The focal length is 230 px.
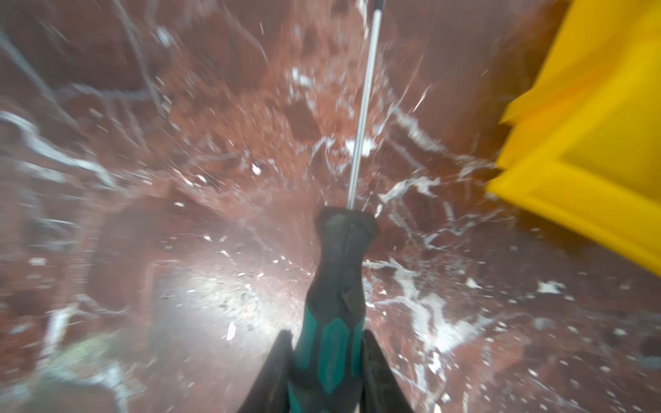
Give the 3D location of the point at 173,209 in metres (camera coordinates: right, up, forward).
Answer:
(-0.116, -0.001, 0.178)

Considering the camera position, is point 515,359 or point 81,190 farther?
point 81,190

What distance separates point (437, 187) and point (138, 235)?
0.23 meters

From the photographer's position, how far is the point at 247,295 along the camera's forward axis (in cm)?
17.2

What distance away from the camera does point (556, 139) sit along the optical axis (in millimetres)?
110

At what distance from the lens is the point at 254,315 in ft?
0.56

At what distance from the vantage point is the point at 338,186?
171mm

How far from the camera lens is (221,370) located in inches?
6.74

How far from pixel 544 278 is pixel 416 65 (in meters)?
0.17

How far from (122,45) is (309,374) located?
257 mm

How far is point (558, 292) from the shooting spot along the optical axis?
15.8cm

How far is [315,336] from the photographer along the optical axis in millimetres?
68

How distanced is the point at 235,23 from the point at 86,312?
0.784 feet

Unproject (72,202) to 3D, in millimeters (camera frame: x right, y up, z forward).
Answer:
(-199, 4, 183)

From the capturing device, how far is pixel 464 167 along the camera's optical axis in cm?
16.5

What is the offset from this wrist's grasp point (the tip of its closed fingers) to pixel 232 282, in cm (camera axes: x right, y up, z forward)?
(-6.9, -0.2, 7.8)

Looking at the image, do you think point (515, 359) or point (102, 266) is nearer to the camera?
point (515, 359)

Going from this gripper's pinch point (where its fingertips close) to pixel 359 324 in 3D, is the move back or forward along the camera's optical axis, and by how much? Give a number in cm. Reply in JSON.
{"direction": "back", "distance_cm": 2.3}

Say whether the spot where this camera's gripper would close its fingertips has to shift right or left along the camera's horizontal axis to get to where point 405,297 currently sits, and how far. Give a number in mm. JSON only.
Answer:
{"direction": "right", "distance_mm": 57}

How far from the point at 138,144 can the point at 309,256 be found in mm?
157

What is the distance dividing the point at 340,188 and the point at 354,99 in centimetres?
6.3

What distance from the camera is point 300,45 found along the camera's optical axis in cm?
17.6

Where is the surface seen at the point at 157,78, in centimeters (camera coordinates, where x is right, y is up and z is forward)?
(-13.1, 9.5, 18.2)

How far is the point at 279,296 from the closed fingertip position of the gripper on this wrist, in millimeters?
83
